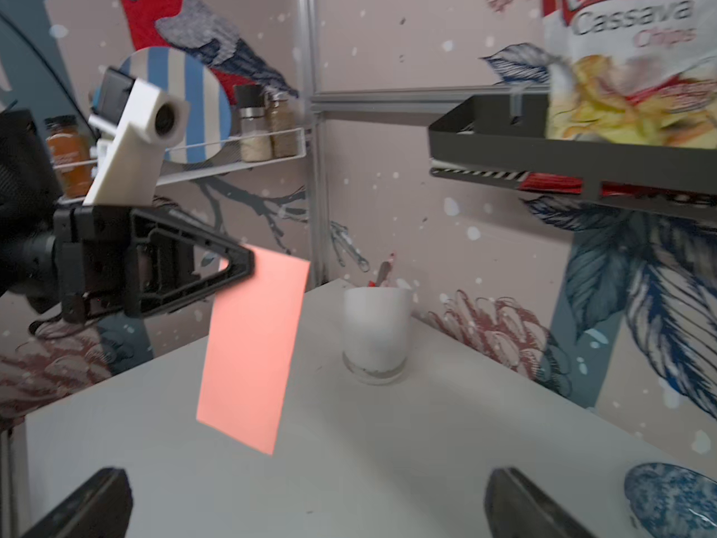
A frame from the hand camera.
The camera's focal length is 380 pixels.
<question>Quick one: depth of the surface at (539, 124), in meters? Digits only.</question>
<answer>0.528</answer>
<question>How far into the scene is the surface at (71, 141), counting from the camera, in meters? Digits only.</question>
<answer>0.481</answer>
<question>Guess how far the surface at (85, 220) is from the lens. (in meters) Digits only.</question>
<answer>0.187</answer>
